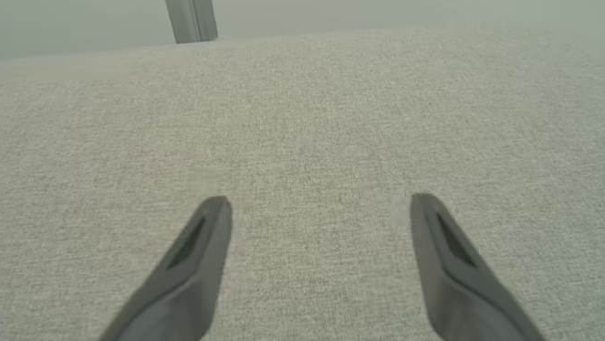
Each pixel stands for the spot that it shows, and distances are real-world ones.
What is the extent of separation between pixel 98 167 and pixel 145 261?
86 mm

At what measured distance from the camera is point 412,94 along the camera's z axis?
1.081 feet

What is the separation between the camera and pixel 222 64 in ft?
1.266

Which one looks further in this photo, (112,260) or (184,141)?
(184,141)

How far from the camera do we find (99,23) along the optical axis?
2.419ft

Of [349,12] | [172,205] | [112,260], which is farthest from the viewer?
[349,12]

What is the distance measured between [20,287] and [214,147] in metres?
0.127

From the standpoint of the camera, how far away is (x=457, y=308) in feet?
0.262

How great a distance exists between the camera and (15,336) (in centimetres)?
18.8

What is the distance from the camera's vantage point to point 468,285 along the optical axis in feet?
0.260

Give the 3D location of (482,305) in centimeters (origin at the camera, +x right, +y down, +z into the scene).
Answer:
(3.0, 2.3, 7.5)

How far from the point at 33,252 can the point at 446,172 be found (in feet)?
0.731

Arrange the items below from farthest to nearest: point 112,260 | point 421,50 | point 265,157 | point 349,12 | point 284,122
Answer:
1. point 349,12
2. point 421,50
3. point 284,122
4. point 265,157
5. point 112,260

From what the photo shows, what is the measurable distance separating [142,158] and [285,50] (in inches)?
7.48

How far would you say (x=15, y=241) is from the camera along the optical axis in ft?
0.745

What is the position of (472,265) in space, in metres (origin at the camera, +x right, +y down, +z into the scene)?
(0.032, 0.018, 0.085)

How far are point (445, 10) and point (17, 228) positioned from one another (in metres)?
0.735

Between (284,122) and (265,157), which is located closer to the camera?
(265,157)

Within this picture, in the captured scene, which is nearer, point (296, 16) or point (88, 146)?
point (88, 146)

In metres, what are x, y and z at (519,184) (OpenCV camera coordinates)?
(0.121, 0.008, 0.249)

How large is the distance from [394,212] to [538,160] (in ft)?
0.329

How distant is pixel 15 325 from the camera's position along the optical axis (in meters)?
0.192

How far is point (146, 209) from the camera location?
0.242 metres
